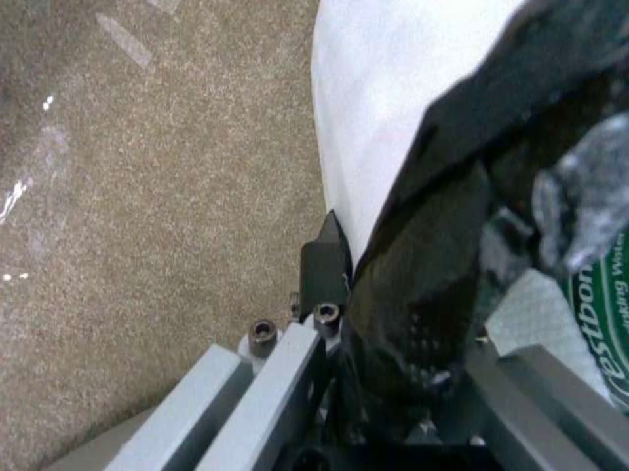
Question: Please report the distance between the lens and the surface at (132, 190). Roughly is fine.
Answer: 31 cm.

Question: Depth reading at the surface at (105, 204)? Roughly is fine.
Answer: I'd say 30 cm.

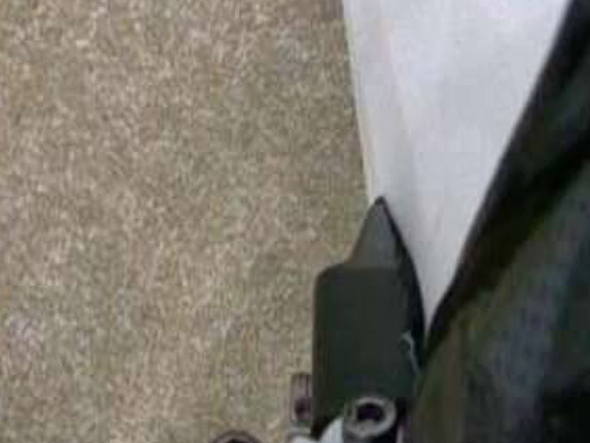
Question: Please report the distance between the lens and the surface at (169, 131). Roughly is fine.
Answer: 30 cm.

Question: Depth reading at the surface at (42, 199)? Roughly is fine.
Answer: I'd say 28 cm.

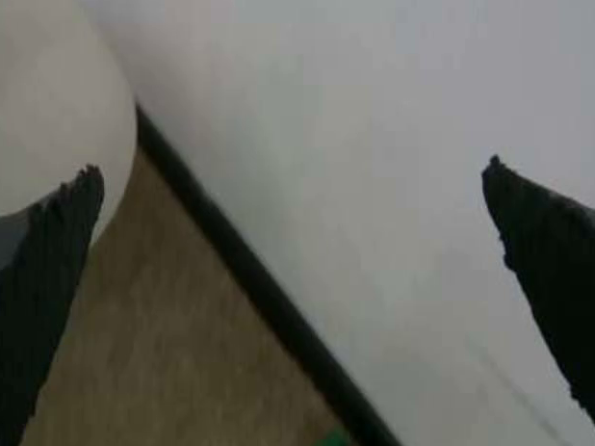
Question: Please report the distance between the lens and the white wall at (373, 31). Roughly is fine.
Answer: 27 cm.

Question: Depth reading at the surface at (361, 206)? Roughly is fine.
Answer: I'd say 34 cm.

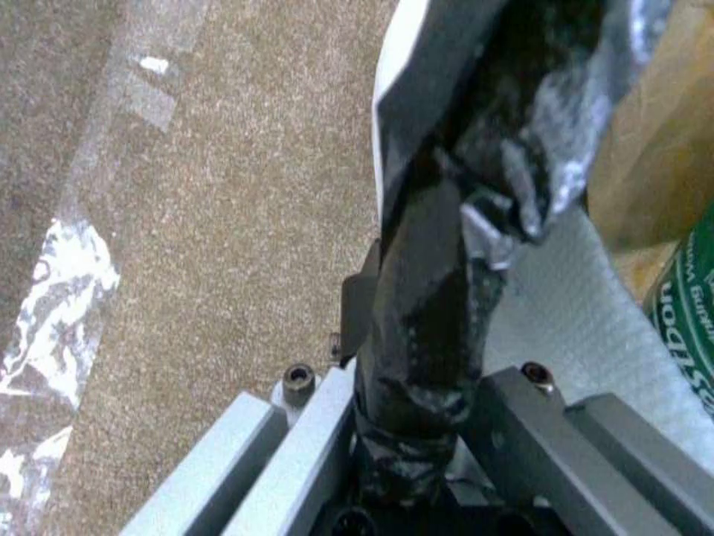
Question: Please report the distance between the lens and the surface at (164, 305). Roughly is fine.
Answer: 27 cm.

Question: Depth reading at the surface at (324, 286)? Roughly is fine.
Answer: I'd say 30 cm.

